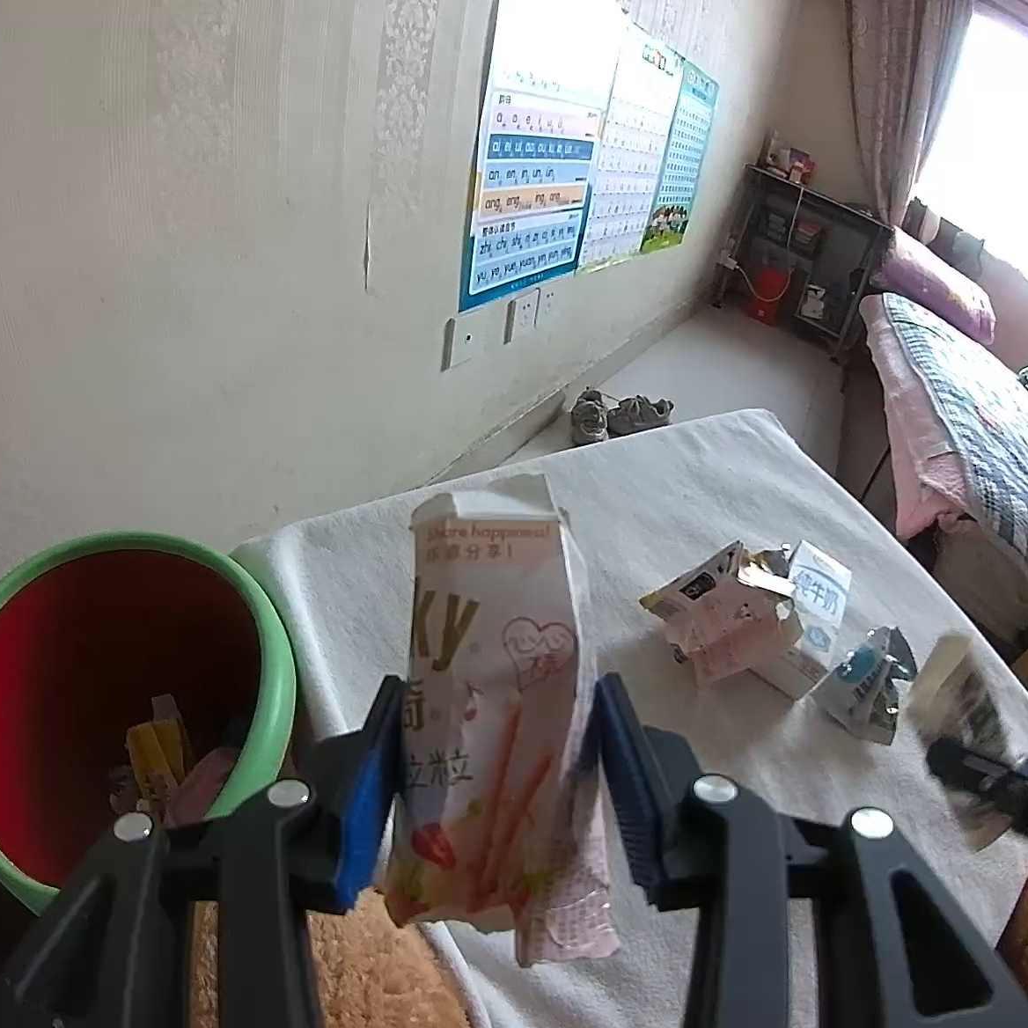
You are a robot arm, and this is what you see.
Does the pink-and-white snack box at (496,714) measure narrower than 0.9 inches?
Nope
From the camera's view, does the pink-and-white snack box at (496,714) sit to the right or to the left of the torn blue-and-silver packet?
left
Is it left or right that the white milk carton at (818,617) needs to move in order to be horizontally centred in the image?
left
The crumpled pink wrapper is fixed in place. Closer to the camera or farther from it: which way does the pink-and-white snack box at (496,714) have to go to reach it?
farther
